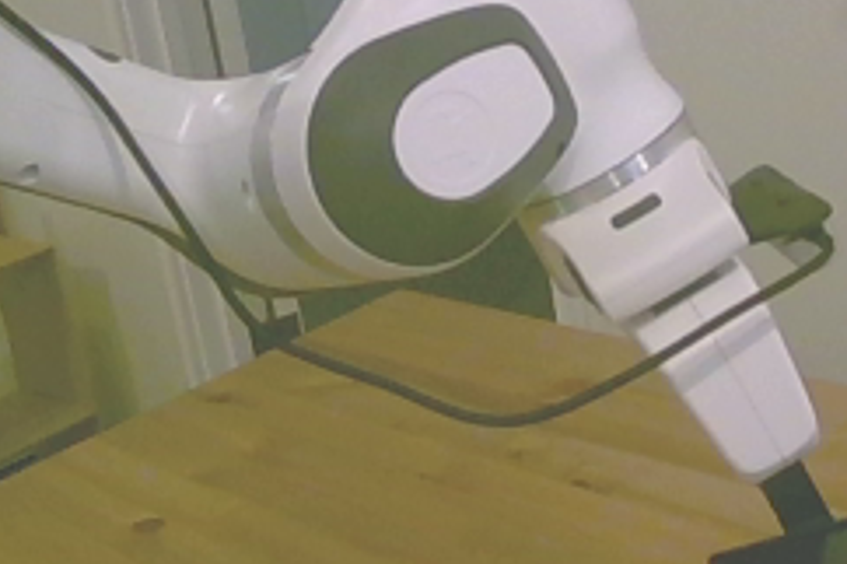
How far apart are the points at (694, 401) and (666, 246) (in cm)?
5.8
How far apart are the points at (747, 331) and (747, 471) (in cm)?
5.4
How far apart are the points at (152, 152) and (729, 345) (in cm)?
24.3
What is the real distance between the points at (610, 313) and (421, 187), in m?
0.09
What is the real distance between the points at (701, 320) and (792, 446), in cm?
5.9
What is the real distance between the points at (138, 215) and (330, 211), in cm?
12.1
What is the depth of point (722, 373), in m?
0.52
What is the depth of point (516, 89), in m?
0.51
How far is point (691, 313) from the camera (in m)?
0.52
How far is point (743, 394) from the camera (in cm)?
51.6
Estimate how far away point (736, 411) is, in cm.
51.6
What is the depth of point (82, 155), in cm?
53.2
